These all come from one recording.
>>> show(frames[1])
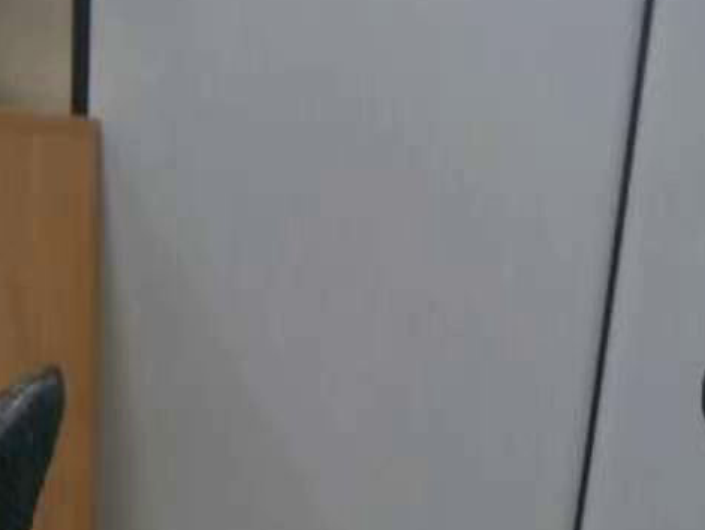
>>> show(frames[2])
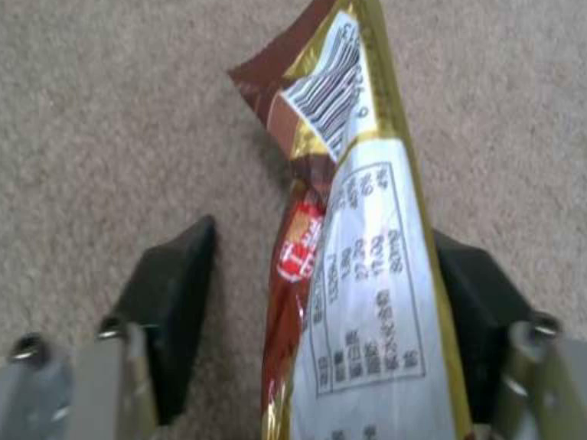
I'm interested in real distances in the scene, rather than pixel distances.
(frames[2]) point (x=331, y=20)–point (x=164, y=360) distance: 3.5 inches
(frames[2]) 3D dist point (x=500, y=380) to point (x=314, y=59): 3.3 inches
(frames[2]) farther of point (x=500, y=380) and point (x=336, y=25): point (x=336, y=25)
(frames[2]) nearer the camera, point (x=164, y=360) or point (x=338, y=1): point (x=164, y=360)
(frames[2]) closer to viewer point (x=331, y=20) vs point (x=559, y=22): point (x=331, y=20)
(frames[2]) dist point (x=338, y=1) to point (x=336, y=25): 0.3 inches
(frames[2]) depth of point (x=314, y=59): 4.6 inches
